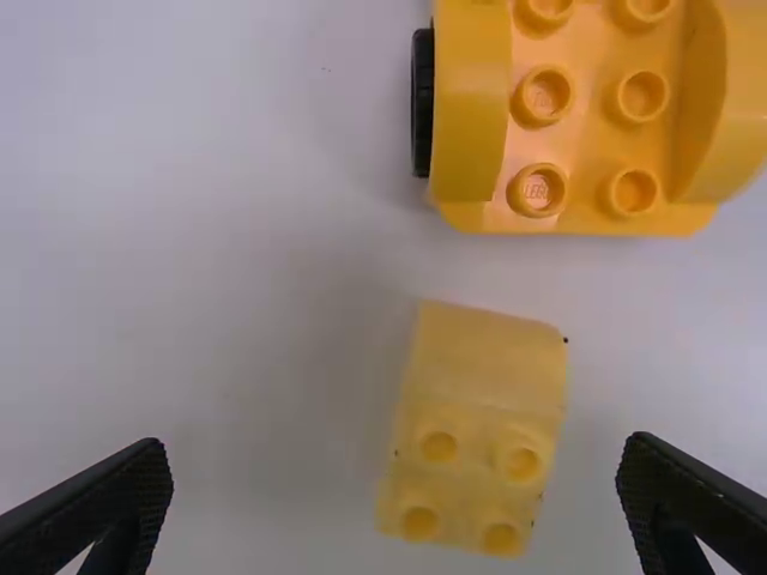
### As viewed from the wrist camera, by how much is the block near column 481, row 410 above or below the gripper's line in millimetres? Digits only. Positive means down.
-14

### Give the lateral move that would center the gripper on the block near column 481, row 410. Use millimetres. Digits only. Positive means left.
-16

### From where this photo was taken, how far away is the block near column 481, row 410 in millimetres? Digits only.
88

